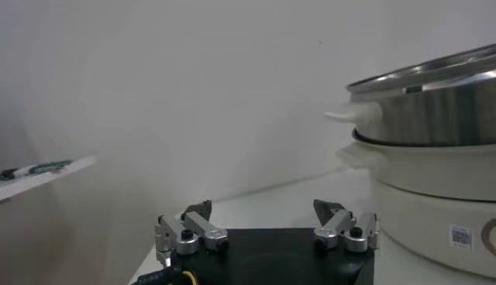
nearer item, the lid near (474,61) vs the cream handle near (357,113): lid
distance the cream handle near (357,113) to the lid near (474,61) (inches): 4
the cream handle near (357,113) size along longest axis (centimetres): 7
